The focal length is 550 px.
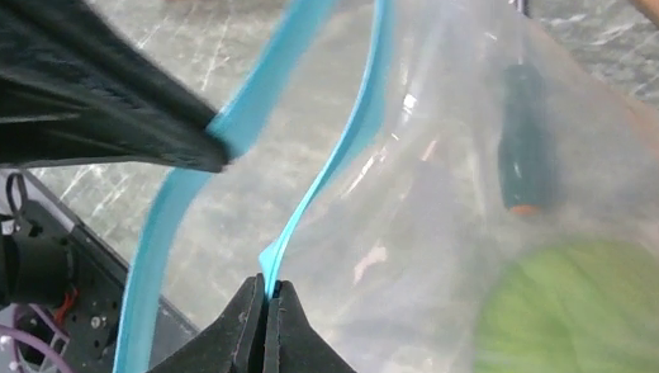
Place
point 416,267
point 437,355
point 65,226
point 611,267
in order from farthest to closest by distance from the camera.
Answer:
point 65,226 → point 416,267 → point 437,355 → point 611,267

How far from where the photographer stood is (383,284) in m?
0.378

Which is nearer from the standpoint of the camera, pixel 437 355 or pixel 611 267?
pixel 611 267

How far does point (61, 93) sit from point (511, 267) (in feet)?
0.922

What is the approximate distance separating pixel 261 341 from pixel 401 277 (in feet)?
0.926

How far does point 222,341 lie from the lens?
0.307 ft

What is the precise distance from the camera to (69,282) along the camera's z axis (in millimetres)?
493

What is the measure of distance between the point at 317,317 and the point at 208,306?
0.096 m

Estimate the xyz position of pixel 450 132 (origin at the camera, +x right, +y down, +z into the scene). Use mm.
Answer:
(80, -36, 380)

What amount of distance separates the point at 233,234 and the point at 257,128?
278mm

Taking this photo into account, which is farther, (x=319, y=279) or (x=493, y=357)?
(x=319, y=279)

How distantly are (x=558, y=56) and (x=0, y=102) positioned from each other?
30.4cm

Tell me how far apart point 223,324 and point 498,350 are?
0.265 metres

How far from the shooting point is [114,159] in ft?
0.534

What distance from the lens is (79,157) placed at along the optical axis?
0.162 meters

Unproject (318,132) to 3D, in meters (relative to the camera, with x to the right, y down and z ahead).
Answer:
(-0.009, -0.039, 0.412)

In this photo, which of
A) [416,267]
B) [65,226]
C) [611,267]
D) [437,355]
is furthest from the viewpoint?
[65,226]

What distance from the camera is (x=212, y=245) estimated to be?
44.0cm

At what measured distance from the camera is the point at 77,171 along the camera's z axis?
54.1cm

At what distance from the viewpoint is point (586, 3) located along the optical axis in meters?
0.340

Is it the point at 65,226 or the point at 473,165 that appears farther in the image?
the point at 65,226

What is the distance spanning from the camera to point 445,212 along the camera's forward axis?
36.9cm

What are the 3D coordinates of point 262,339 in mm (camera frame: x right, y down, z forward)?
(-13, 28, 100)
